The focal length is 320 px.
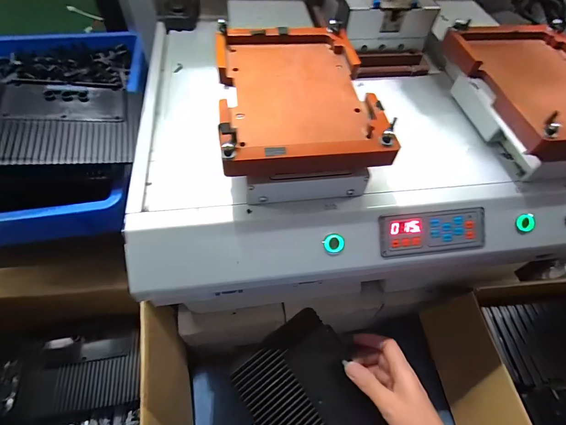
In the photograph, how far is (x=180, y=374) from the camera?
54.2 cm

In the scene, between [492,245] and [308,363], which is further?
[308,363]

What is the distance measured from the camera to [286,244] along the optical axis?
31.8cm

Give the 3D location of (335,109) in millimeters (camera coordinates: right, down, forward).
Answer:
(55, -107, 328)

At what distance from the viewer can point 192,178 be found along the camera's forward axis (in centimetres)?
35.1

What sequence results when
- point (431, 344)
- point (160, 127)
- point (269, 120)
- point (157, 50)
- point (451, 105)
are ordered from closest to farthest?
point (269, 120), point (160, 127), point (451, 105), point (157, 50), point (431, 344)

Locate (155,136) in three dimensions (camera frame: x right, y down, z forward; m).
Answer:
(-0.147, -0.088, 0.365)

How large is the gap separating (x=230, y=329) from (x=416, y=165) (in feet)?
1.448

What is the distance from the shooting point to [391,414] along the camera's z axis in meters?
0.338

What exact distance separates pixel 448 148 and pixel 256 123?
0.820 ft

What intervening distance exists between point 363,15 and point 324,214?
0.275 metres

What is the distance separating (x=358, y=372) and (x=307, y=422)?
3.19 inches

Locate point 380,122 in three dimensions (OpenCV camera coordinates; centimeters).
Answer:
(9.2, -8.6, 30.0)

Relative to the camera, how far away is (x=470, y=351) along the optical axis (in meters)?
0.520

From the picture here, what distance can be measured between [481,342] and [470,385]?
2.88 inches

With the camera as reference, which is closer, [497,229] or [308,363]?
[497,229]

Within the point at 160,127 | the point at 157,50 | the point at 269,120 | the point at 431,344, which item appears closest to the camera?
the point at 269,120

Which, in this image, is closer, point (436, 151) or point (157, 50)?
point (436, 151)

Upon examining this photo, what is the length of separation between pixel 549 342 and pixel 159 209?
2.183 ft

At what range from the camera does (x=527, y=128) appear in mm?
317

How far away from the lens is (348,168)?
0.302m

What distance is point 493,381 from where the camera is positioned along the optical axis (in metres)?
0.482

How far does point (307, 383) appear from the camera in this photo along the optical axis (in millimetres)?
375
